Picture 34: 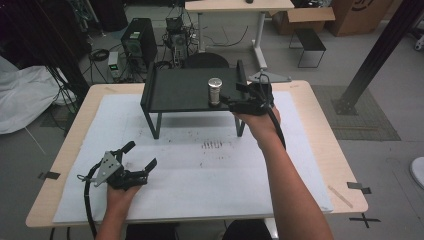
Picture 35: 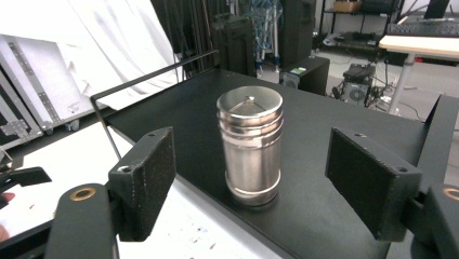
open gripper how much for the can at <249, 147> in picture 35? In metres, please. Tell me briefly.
The can at <249, 147> in picture 35 is roughly 0.036 m across.

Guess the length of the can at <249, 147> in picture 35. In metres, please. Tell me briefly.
A ruler laid along the can at <249, 147> in picture 35 would read about 0.086 m.

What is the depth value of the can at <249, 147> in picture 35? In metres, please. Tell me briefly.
The depth of the can at <249, 147> in picture 35 is 0.143 m.

